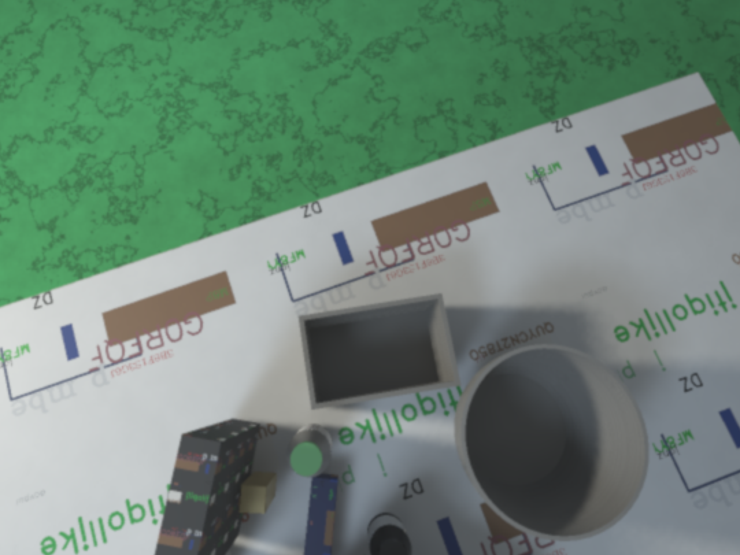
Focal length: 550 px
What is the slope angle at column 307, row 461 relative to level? roughly 0°
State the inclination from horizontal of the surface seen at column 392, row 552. roughly 0°
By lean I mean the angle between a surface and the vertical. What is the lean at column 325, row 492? roughly 90°
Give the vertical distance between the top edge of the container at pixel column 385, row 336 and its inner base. roughly 10 centimeters
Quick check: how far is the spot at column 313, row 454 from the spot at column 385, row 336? roughly 21 centimeters
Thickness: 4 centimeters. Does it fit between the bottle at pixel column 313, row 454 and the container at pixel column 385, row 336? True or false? false
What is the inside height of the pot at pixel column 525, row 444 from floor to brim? roughly 13 centimeters
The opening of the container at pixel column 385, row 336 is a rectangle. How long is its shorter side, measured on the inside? roughly 9 centimeters
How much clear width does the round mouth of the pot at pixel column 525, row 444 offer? roughly 17 centimeters
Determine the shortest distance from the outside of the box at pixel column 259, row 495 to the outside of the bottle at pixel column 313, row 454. roughly 3 centimeters
